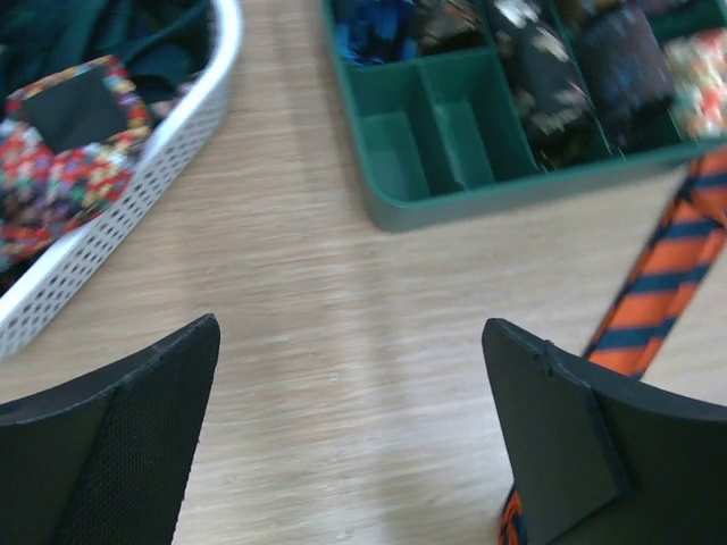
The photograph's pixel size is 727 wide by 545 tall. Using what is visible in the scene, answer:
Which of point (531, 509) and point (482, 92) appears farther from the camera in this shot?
point (482, 92)

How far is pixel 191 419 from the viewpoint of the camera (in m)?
0.123

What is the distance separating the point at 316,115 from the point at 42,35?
19.7 centimetres

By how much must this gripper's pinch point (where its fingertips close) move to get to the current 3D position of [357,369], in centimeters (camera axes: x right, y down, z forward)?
(-0.2, 5.3, 18.9)

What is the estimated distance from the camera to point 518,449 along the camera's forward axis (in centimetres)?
12.1

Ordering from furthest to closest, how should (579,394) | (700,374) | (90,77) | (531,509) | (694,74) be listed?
1. (700,374)
2. (694,74)
3. (90,77)
4. (531,509)
5. (579,394)

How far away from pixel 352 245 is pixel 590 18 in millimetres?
247

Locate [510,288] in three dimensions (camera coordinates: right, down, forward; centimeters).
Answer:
(11.9, 1.1, 36.2)

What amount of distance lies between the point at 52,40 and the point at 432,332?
0.332 meters

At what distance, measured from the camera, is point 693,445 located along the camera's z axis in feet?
0.194

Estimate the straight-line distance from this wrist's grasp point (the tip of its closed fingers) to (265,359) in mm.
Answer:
205

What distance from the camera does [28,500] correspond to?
0.063 m

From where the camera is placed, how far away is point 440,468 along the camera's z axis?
0.326m

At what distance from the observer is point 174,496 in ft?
0.368

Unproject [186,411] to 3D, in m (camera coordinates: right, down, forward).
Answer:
(-0.048, 0.037, 0.120)

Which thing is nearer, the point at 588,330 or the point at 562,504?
the point at 562,504

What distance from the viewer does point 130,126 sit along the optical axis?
0.255 m

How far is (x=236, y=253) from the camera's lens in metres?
0.353

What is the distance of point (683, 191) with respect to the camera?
391 millimetres

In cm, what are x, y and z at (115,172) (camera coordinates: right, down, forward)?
(-14.4, -5.9, 25.5)

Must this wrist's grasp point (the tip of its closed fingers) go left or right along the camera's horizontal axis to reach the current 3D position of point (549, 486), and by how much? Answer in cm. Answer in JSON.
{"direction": "right", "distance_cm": 4.6}

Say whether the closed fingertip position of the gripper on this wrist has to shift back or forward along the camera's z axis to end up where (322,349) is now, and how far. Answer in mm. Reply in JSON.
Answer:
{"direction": "forward", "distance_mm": 191}

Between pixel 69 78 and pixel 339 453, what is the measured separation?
29.4 cm

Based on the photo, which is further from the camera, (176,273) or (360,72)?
(176,273)

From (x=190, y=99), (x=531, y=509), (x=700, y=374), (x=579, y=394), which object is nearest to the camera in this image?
(x=579, y=394)

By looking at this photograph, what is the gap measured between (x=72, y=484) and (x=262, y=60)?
398mm

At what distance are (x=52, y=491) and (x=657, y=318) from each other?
40.8 centimetres
